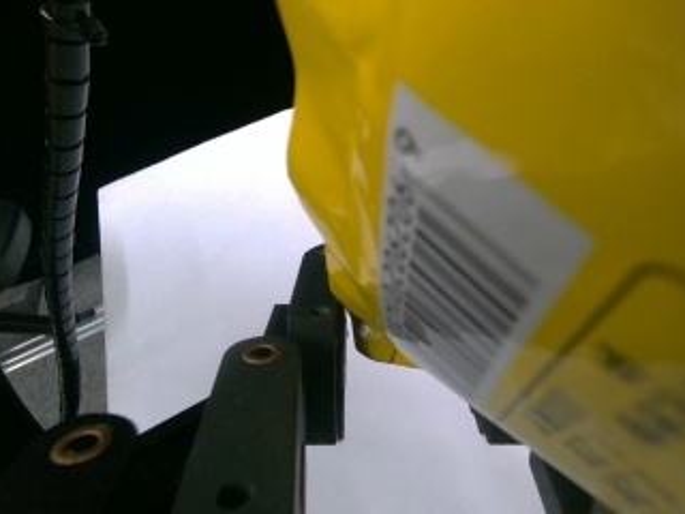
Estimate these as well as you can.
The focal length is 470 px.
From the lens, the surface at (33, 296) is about 134.2 centimetres away.
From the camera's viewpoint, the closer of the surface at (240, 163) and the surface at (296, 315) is the surface at (296, 315).
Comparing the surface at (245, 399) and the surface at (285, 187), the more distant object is the surface at (285, 187).
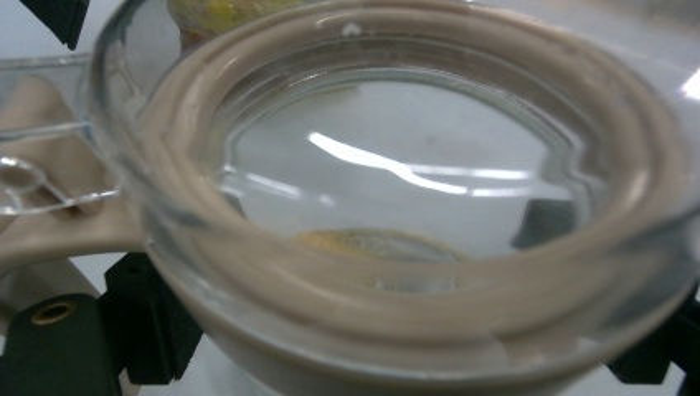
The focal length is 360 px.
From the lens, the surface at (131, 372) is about 6.6 centimetres away.
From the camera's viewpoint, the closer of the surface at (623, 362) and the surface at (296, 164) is the surface at (623, 362).
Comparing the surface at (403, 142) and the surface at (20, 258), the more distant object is the surface at (403, 142).
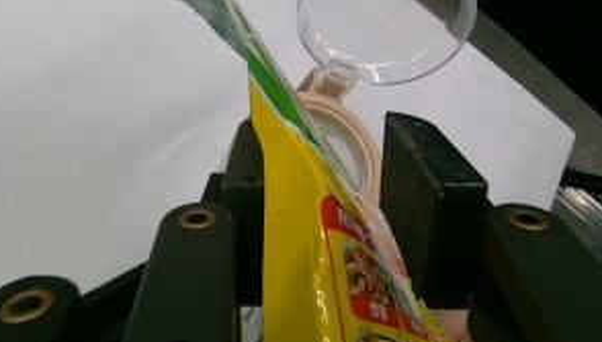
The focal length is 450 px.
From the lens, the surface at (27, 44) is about 28.4 centimetres away.
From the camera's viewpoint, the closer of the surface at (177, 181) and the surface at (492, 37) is the surface at (177, 181).
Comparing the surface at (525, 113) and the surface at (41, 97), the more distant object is the surface at (525, 113).
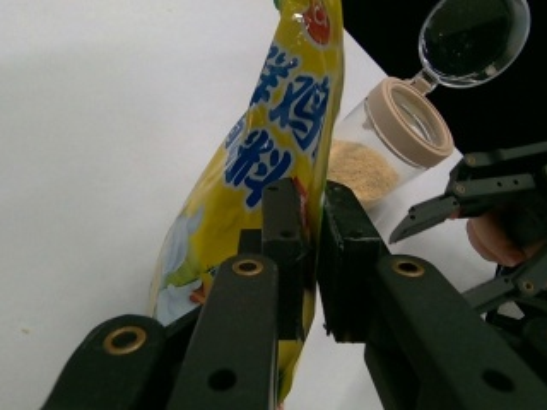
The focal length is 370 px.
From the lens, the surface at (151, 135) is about 26.3 centimetres away.
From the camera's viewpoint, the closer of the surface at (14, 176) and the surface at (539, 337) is the surface at (539, 337).
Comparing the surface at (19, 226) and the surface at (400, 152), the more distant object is the surface at (400, 152).
